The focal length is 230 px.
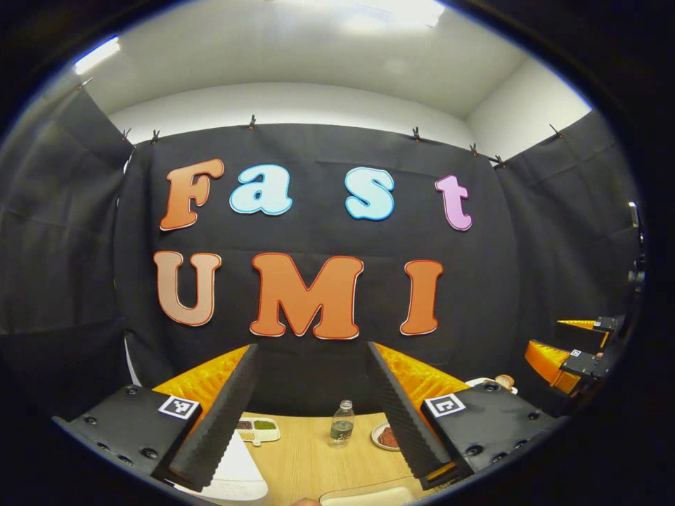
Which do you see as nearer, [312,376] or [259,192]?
[312,376]

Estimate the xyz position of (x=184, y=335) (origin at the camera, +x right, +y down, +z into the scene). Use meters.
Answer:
(-0.569, 0.359, 0.654)

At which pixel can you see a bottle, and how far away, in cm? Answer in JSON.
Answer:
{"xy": [341, 424], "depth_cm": 38.1}

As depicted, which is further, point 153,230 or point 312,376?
point 153,230

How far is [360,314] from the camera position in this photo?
680mm

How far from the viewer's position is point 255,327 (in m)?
0.65

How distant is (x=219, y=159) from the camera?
775mm

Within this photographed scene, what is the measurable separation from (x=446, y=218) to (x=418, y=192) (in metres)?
0.15

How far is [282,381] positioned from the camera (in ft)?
2.05

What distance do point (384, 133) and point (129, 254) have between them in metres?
1.29

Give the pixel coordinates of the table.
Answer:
(307,456)

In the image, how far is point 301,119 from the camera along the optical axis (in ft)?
3.65

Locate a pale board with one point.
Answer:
[364, 497]

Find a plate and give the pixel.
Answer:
[375, 437]

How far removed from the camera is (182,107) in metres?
0.92

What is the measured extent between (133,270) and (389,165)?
1.19 meters

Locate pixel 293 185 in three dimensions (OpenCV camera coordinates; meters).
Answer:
(-0.151, -0.275, 0.755)

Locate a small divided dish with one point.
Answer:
(256, 429)

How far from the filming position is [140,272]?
69.0cm

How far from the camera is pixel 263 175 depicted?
76.4cm

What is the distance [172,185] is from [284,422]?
45.39 inches

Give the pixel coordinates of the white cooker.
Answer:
(237,474)

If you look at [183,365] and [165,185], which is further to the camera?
[165,185]
